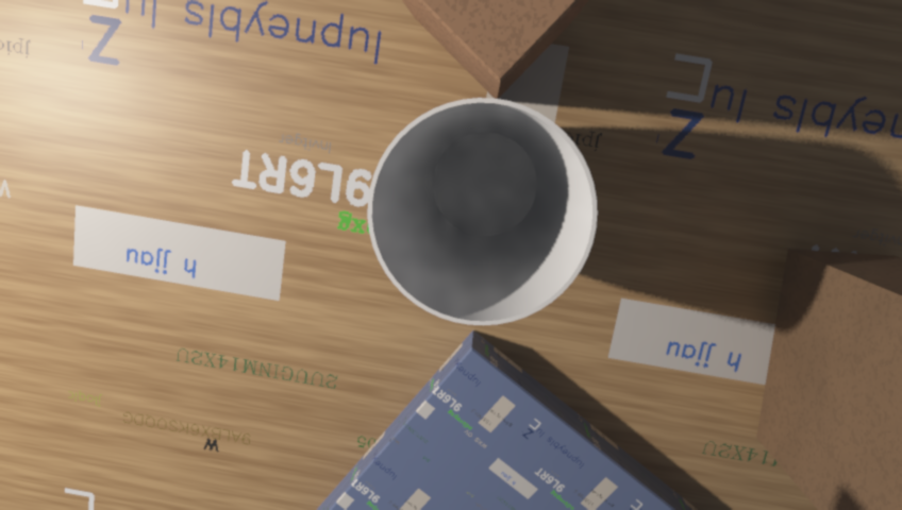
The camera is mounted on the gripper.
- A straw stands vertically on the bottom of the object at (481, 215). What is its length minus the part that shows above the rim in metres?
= 0.104
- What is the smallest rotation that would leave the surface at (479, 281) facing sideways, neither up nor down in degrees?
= 4
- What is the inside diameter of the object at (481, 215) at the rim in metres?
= 0.068
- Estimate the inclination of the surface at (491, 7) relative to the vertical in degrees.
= 90
